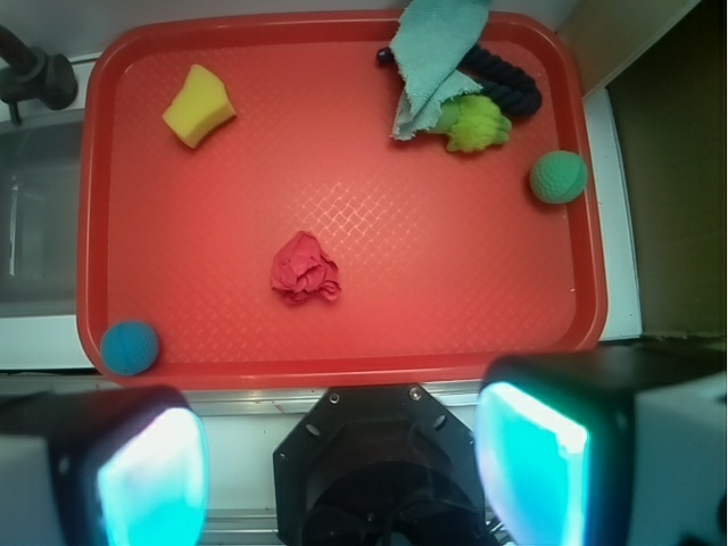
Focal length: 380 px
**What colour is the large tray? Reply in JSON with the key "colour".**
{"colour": "red"}

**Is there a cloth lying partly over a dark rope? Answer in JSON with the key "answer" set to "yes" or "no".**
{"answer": "yes"}

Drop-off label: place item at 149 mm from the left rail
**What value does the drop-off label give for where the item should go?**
149 mm

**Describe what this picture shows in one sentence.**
A tray seen from above holds a few small items, including two balls, a crumpled piece of material, a cloth and a dark braided rope, with parts of a gripper at the bottom of the view.

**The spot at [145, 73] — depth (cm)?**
30.7

